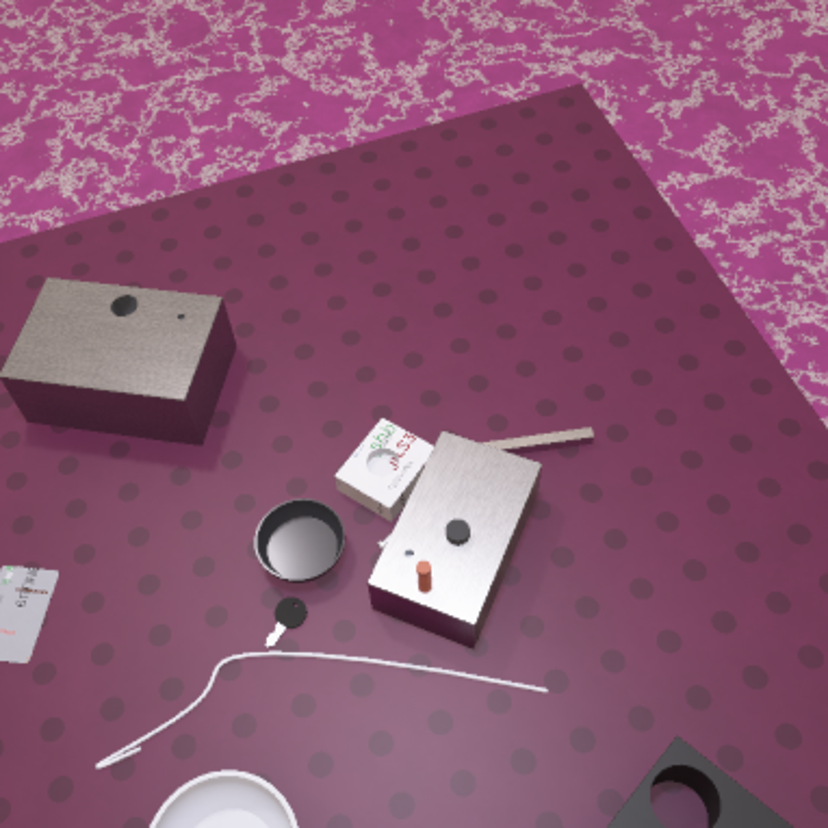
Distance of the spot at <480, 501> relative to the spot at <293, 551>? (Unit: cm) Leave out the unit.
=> 17.1
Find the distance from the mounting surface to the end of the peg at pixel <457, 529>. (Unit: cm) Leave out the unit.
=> 1.0
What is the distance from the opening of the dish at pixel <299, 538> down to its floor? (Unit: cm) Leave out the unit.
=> 1.8
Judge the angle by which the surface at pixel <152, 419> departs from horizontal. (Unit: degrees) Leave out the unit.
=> 90
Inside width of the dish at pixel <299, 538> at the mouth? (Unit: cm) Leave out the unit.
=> 7.5
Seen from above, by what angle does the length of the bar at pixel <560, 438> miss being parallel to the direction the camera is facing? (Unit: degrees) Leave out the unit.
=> 85
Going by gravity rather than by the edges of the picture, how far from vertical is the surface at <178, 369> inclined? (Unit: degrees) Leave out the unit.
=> 90
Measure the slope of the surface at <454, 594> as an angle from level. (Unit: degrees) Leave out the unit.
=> 0
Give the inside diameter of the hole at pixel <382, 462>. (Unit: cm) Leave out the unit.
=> 3.0
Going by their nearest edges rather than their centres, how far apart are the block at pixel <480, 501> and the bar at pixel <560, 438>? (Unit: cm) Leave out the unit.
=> 0.6
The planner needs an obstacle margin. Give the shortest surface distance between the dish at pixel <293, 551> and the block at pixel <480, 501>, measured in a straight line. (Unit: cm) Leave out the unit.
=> 4.0
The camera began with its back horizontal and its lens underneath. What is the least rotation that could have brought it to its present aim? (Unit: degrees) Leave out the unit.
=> 34
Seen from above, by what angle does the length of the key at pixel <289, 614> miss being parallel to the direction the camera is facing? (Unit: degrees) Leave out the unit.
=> 25
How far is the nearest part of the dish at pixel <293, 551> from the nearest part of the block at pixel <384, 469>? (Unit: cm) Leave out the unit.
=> 2.7
